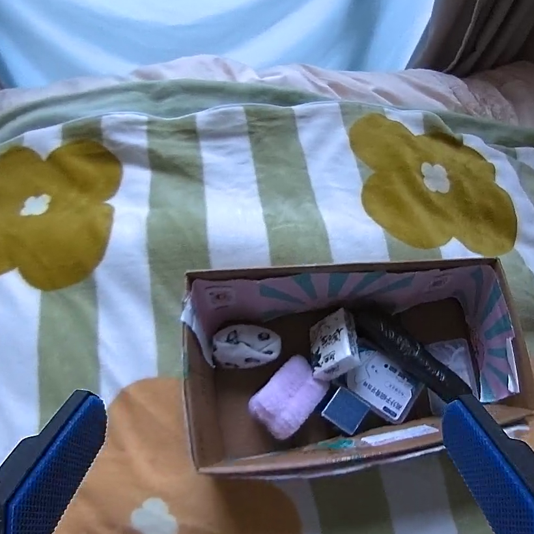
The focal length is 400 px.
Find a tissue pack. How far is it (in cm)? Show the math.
Location: (333, 344)
Edges: (329, 314), (337, 377)
Size in pixels = √((337 − 329)² + (377 − 314)²) = 64 px
True size ≈ 6.6 cm
Distance from the camera = focal length × true size ÷ size in pixels = 400 × 6.6 ÷ 64 = 41.2 cm
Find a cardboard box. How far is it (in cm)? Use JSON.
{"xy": [203, 430], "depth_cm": 32.3}
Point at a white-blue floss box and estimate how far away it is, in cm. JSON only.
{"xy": [383, 391], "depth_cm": 38.6}
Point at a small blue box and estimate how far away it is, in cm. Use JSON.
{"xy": [344, 411], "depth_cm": 37.2}
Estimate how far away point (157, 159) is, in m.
0.522
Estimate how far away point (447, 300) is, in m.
0.450
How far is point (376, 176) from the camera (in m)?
0.533
